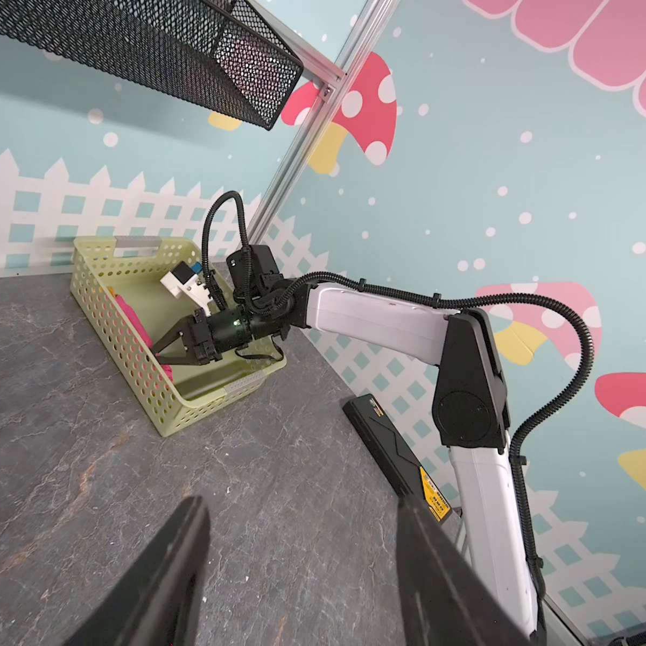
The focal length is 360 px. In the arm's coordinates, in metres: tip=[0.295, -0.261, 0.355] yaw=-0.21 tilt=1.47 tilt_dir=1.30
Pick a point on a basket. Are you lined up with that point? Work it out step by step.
Basket: at (176, 402)
Going straight down, the gripper lands: below the image
Gap right in the image ≈ -0.005 m
Gap up in the image ≈ 0.254 m
Image right, in the arm's axes = (cos(yaw), sin(yaw)) = (cos(-0.21), sin(-0.21)) = (0.978, -0.208)
Image up, in the arm's axes = (-sin(yaw), cos(yaw)) = (0.208, 0.978)
Move = gap right · image right + gap up · image up = -0.005 · (0.978, -0.208) + 0.254 · (0.208, 0.978) = (0.048, 0.249) m
Target = tip + move = (0.295, -0.261) + (0.048, 0.249) = (0.343, -0.012) m
Length of the move = √(0.048² + 0.249²) = 0.254 m
Lined up (within 0.02 m)? 0.254 ≥ 0.02, so no
